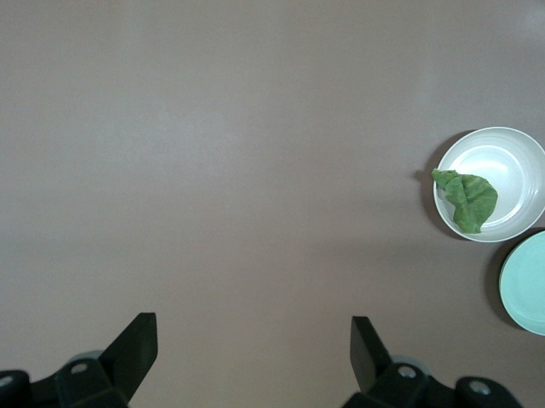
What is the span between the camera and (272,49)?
0.569 m

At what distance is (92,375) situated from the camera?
104 mm

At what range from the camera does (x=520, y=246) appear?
1.894ft

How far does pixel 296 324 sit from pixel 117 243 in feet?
1.218

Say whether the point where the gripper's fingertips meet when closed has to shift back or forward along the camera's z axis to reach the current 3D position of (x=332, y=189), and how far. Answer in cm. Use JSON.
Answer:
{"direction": "forward", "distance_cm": 43.0}

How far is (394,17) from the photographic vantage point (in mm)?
556

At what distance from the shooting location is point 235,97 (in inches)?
22.87

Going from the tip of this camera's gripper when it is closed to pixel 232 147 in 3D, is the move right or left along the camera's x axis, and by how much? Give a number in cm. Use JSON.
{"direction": "left", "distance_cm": 6.5}

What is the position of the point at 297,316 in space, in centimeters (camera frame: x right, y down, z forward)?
(4.2, 20.7, 62.5)

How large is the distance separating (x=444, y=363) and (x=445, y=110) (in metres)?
0.472

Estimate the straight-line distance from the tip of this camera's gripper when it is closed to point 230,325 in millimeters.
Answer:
501

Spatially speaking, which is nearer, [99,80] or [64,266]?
[99,80]

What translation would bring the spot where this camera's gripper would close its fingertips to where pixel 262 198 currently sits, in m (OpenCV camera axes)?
(-0.012, -0.079, 0.436)

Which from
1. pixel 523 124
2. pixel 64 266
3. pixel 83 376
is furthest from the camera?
pixel 64 266

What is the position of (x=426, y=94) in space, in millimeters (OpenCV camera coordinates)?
(262, -196, 569)

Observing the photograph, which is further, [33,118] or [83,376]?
[33,118]

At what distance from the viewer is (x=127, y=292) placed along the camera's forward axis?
2.069 feet

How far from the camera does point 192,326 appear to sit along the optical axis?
634 mm

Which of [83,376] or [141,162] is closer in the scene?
[83,376]

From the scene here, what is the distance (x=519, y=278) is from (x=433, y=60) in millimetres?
416

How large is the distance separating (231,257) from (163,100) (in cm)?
31.0

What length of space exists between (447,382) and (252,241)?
1.522ft

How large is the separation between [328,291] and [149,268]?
0.340 meters

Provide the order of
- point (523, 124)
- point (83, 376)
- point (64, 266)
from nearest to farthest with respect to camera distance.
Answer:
point (83, 376) < point (523, 124) < point (64, 266)

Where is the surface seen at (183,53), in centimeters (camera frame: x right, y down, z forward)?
(-16.1, -27.1, 57.5)

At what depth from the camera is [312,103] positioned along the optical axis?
1.895ft

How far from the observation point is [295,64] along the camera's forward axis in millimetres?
571
